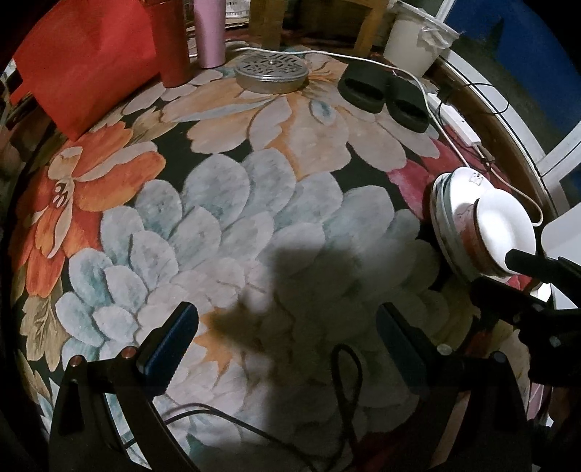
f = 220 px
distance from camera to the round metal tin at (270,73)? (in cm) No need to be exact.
30 centimeters
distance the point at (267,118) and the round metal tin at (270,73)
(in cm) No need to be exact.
10 centimeters
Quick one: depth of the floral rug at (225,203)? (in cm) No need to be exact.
24 centimeters
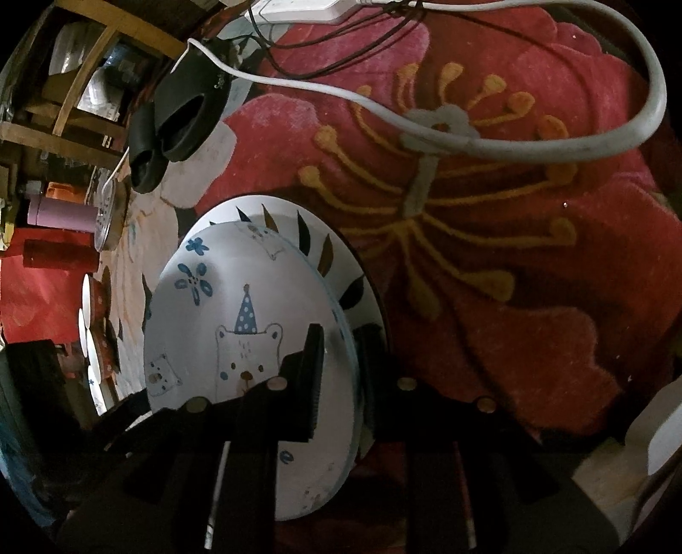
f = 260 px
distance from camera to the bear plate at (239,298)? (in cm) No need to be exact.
16 centimeters
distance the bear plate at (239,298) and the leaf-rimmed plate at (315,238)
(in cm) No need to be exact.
7 centimeters
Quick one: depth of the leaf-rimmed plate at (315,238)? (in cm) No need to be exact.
13 centimeters
